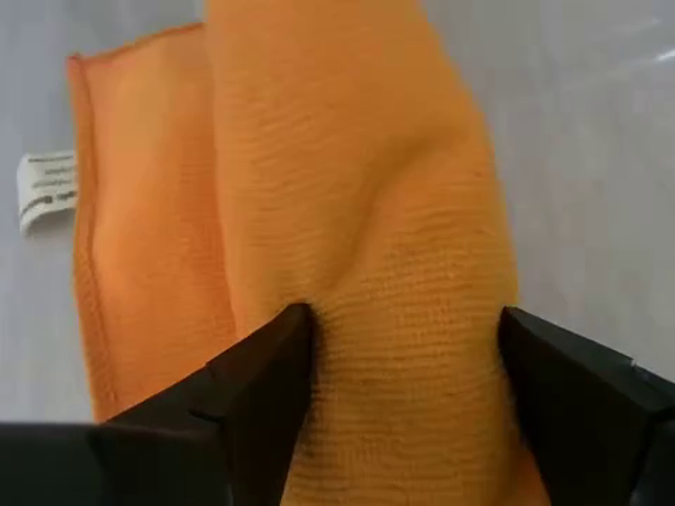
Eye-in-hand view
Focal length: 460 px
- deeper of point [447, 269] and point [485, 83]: point [485, 83]
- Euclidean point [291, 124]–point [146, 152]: 5cm
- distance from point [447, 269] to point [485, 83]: 7cm
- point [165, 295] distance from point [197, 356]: 2cm
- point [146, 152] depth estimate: 14cm
